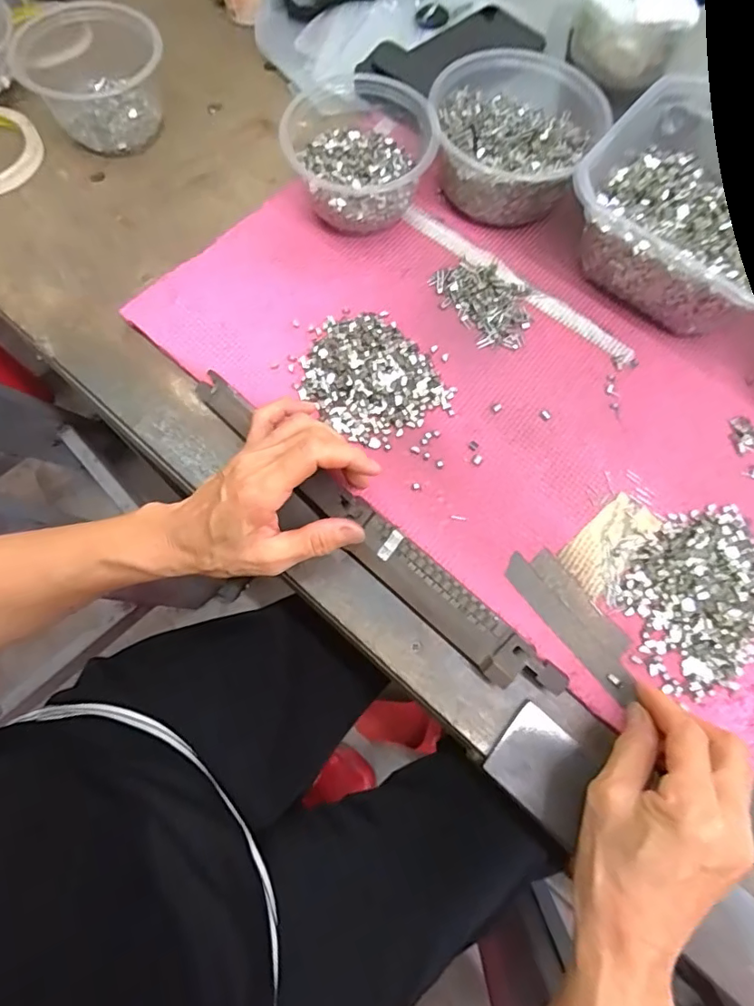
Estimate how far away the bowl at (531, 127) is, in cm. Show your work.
Edge pixels: (434, 112), (612, 112)
True size ≈ 14.7 cm
Size in the image = 612 - 434 = 178 px
Focal length ≈ 520 px
Depth = focal length * true size / size in the image = 520 * 14.7 / 178 = 42.9 cm
